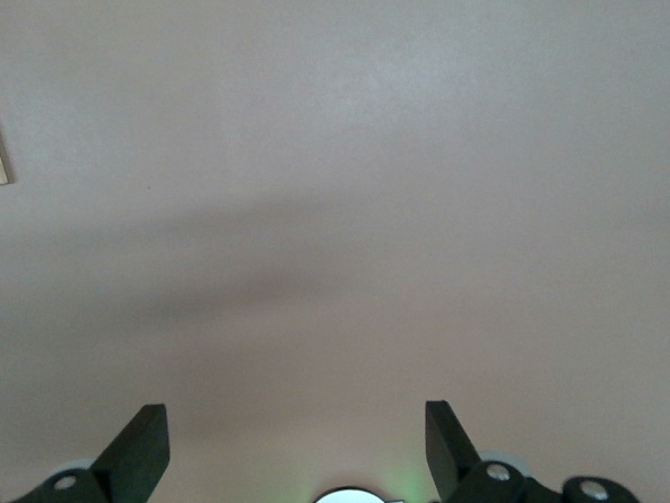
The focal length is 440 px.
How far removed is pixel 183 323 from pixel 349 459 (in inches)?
13.27

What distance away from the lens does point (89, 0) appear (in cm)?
51.8

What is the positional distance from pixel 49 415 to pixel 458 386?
630 mm

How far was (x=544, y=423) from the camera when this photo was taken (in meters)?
0.681

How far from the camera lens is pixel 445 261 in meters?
0.611

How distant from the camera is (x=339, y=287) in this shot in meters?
0.619

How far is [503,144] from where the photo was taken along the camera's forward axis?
1.873ft

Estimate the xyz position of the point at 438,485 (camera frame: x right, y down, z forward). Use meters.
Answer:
(0.032, 0.072, 0.134)

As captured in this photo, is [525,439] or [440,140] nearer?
[440,140]

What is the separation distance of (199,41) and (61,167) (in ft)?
0.812

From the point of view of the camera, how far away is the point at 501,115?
1.842 ft

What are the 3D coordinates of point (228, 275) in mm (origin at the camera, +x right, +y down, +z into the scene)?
(-149, 33, 611)

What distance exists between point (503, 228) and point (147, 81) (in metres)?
0.504

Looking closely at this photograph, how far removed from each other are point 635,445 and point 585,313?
0.252 meters

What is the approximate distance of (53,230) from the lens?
0.590 metres

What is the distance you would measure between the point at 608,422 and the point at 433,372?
294 millimetres

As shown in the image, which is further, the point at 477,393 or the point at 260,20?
the point at 477,393

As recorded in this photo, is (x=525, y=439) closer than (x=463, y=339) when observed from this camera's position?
No

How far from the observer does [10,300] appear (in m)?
0.615

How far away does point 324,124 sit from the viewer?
0.561 m

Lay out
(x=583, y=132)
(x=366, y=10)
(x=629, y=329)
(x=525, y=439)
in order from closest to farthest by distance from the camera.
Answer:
1. (x=366, y=10)
2. (x=583, y=132)
3. (x=629, y=329)
4. (x=525, y=439)

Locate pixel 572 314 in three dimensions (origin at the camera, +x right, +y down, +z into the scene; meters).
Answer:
(0.343, 0.092, 0.635)

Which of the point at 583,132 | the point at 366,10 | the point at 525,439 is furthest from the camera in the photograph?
the point at 525,439
